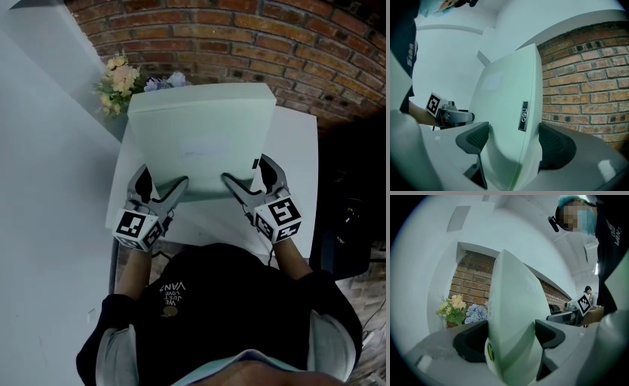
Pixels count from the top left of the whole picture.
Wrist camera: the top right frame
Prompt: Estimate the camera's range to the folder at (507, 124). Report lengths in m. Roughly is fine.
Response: Around 0.08 metres.

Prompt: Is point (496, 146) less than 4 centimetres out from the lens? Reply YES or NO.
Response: NO

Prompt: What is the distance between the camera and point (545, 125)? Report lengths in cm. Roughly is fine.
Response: I'd say 7 centimetres.

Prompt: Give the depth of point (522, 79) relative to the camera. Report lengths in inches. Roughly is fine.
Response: Point (522, 79) sits about 3 inches away.

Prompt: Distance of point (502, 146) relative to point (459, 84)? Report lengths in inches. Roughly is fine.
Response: Close to 30 inches.

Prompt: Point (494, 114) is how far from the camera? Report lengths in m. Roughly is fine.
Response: 0.10 metres from the camera.

